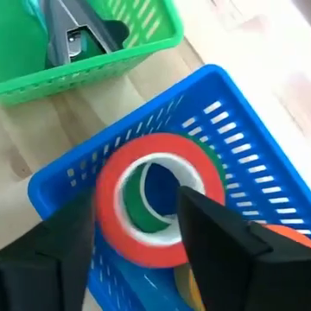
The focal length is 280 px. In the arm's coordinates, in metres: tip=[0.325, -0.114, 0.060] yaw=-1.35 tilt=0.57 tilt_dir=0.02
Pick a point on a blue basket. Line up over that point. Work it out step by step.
Blue basket: pixel (219, 86)
Spot straight below the gripper: (136, 204)
Error right in the image ≈ 0.037 m
Error up in the image ≈ 0.052 m
Image right, in the arm's axes = (cos(yaw), sin(yaw)) = (cos(-1.35), sin(-1.35)) = (0.219, -0.976)
Image up, in the arm's axes = (-sin(yaw), cos(yaw)) = (0.976, 0.219)
Move = error right × image right + error up × image up = 0.037 × (0.219, -0.976) + 0.052 × (0.976, 0.219) = (0.059, -0.025) m
Target = tip + move = (0.325, -0.114) + (0.059, -0.025) = (0.384, -0.139) m
Length of the move = √(0.059² + (-0.025)²) = 0.064 m
Lined up to begin with (within 0.02 m)? 0.064 ≥ 0.02, so no
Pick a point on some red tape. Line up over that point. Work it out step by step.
Red tape: pixel (134, 242)
Spot straight below the gripper: (136, 204)
Error right in the image ≈ -0.003 m
Error up in the image ≈ -0.015 m
Image right, in the arm's axes = (cos(yaw), sin(yaw)) = (cos(-1.35), sin(-1.35)) = (0.219, -0.976)
Image up, in the arm's axes = (-sin(yaw), cos(yaw)) = (0.976, 0.219)
Move = error right × image right + error up × image up = -0.003 × (0.219, -0.976) + (-0.015) × (0.976, 0.219) = (-0.015, 0.000) m
Target = tip + move = (0.325, -0.114) + (-0.015, 0.000) = (0.310, -0.114) m
Length of the move = √((-0.015)² + 0.000²) = 0.015 m
Lined up to begin with (within 0.02 m)? 0.015 < 0.02, so yes
